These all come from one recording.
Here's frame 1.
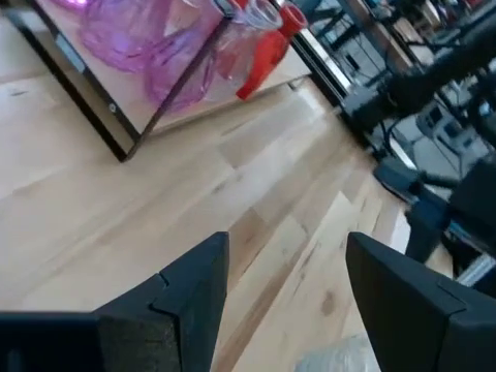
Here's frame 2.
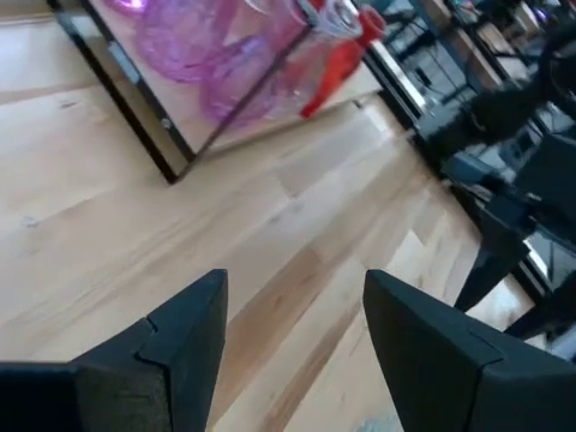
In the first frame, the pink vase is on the left.
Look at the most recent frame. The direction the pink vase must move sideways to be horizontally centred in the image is right.
